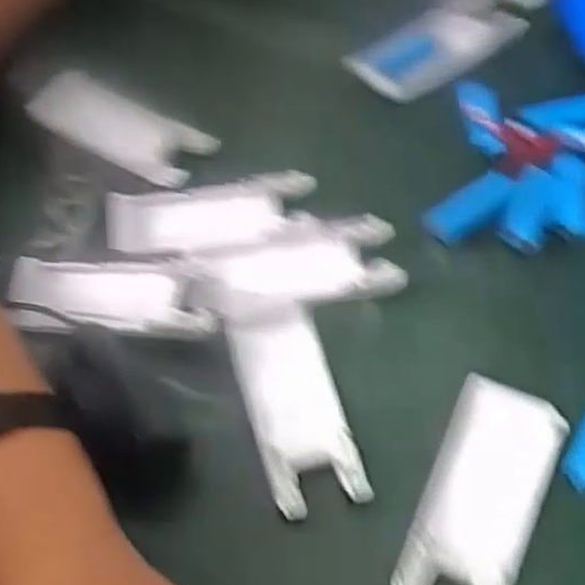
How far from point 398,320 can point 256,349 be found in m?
0.077

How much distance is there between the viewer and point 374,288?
0.403 m

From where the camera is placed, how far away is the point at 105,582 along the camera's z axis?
0.925 ft

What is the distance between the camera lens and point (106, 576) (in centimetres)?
28.3

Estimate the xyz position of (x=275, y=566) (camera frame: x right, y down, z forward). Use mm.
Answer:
(-7, 116, 338)

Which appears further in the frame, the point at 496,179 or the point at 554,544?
the point at 496,179

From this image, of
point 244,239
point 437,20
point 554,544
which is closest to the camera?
point 554,544

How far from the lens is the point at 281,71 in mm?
508

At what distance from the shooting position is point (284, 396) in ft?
1.241

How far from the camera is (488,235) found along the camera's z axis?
1.381 feet

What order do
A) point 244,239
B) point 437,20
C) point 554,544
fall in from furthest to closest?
1. point 437,20
2. point 244,239
3. point 554,544

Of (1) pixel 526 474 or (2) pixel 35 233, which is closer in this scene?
(1) pixel 526 474

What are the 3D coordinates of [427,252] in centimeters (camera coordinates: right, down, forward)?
(7.0, -2.1, 41.9)

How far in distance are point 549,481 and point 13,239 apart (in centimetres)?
29.7

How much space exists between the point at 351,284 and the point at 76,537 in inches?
7.23

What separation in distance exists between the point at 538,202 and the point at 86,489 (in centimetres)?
27.1

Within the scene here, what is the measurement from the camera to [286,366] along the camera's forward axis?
0.387 meters

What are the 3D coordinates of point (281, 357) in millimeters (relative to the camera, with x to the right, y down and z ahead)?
(-6, 32, 390)

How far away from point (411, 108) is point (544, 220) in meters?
0.109

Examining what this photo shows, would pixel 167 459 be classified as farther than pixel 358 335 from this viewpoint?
No

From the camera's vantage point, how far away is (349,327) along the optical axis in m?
0.425

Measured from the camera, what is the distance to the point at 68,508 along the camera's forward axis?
29.5cm

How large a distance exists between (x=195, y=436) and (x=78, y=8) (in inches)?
12.51
